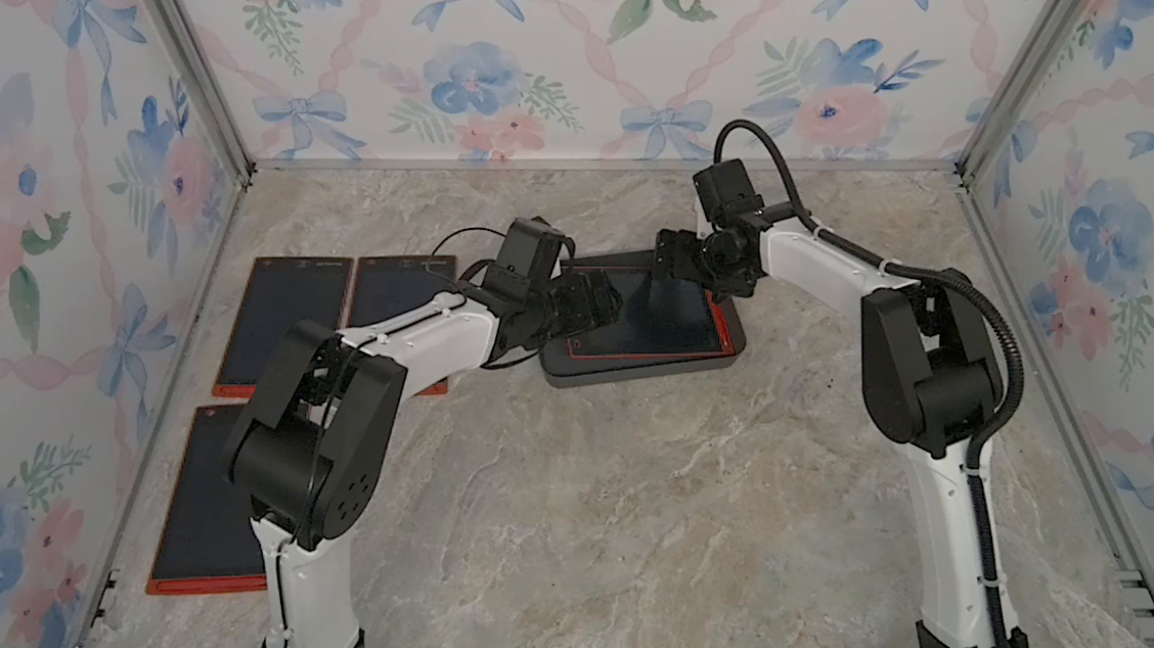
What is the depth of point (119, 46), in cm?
93.6
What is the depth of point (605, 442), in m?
0.94
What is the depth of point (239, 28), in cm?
106.5
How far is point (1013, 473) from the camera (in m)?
0.91
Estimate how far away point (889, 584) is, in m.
0.83
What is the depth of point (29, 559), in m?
0.78
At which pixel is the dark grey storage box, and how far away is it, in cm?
(553, 361), 99.0 cm
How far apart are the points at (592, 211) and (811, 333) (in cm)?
36.7
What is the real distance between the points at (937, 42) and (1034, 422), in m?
0.53
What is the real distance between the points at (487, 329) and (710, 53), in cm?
61.6
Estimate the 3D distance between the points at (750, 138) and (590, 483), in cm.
62.1
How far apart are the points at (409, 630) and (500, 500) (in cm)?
16.5
